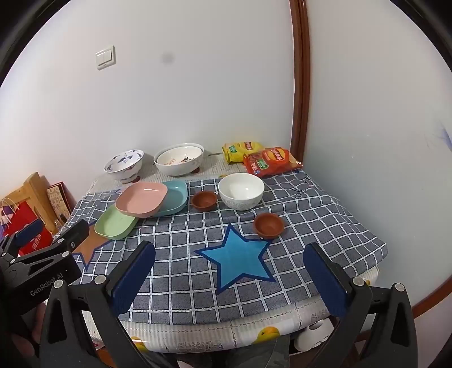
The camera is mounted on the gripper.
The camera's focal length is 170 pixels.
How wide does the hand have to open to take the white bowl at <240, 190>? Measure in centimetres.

Around 11.8 centimetres across.

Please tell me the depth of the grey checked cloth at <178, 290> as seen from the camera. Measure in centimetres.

About 28.9 centimetres from the camera.

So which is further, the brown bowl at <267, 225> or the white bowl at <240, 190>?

It would be the white bowl.

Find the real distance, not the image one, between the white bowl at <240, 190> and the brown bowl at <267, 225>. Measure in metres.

0.138 metres or so.

